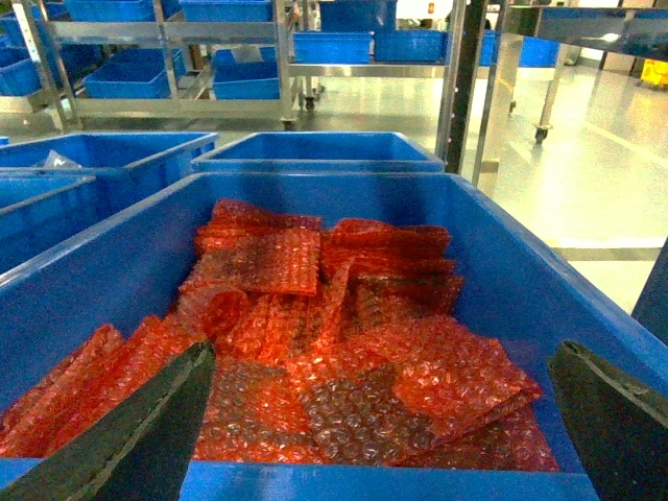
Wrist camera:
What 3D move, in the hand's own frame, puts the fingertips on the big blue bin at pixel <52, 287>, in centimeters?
left 20.3 cm, down 8.5 cm and forward 14.9 cm
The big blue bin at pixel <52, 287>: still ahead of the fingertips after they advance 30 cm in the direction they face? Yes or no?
no
